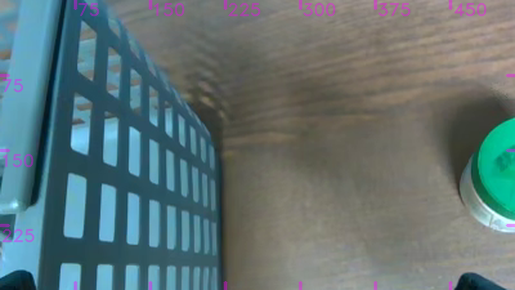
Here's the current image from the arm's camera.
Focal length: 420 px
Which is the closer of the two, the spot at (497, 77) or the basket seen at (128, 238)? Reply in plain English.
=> The basket seen at (128, 238).
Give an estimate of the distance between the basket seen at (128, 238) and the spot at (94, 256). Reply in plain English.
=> approx 2.9 cm
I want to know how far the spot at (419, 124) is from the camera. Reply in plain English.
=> Estimated at 36.8 cm.
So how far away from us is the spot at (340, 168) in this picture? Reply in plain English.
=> The depth is 37.8 cm.
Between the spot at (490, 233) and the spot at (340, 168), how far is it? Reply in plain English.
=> That's roughly 12.8 cm.
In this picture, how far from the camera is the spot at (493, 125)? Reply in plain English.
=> Looks like 35.0 cm.
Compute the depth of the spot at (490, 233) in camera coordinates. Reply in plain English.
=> I'd estimate 32.9 cm.
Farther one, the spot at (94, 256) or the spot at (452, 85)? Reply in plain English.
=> The more distant is the spot at (452, 85).
